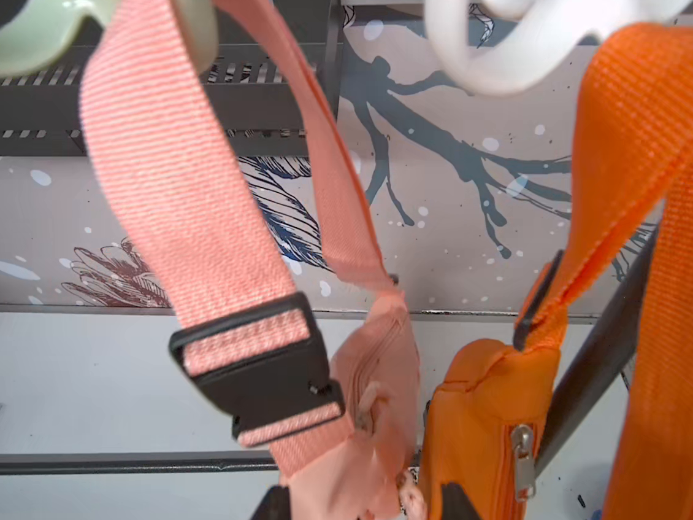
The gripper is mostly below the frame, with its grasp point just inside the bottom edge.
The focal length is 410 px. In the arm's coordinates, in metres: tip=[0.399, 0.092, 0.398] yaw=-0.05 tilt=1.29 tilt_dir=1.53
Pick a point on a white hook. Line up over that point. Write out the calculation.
White hook: pixel (511, 43)
Spot straight below the gripper: below the picture
Gap right in the picture ≈ 0.031 m
Gap up in the picture ≈ 0.053 m
Picture right, in the arm's axes = (cos(yaw), sin(yaw)) = (cos(-0.05), sin(-0.05)) = (0.999, -0.050)
Picture up, in the arm's axes = (-sin(yaw), cos(yaw)) = (0.050, 0.999)
Move = gap right · picture right + gap up · picture up = 0.031 · (0.999, -0.050) + 0.053 · (0.050, 0.999) = (0.034, 0.051) m
Target = tip + move = (0.399, 0.092) + (0.034, 0.051) = (0.433, 0.143) m
Distance to move = √(0.034² + 0.051²) = 0.061 m
Already lined up (within 0.02 m)? 0.061 ≥ 0.02, so no
